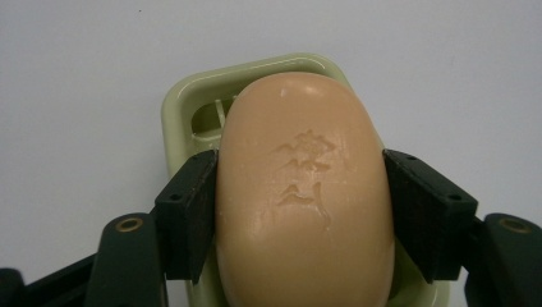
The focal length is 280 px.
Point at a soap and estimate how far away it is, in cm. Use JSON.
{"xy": [306, 252], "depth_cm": 6.9}
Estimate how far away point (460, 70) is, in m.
0.174
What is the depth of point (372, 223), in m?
0.075
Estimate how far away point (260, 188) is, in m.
0.075
